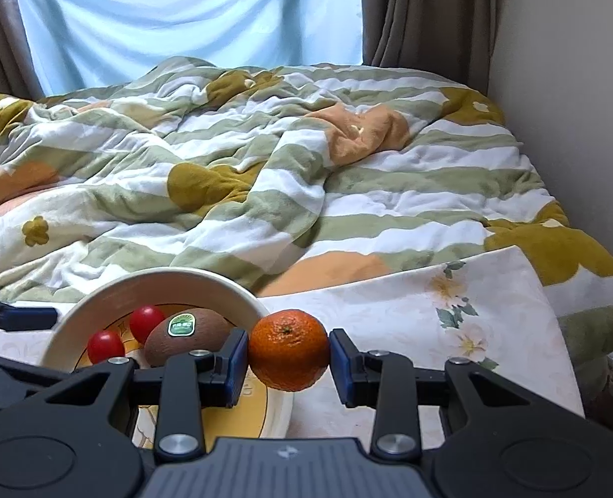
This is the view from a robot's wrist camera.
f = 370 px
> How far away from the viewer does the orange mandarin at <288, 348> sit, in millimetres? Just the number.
124
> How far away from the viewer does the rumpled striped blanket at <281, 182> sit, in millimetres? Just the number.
584
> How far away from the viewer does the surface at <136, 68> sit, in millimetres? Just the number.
1184
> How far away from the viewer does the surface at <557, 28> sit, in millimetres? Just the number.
626
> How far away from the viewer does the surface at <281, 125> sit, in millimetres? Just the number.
771
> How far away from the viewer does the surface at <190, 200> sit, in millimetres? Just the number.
612
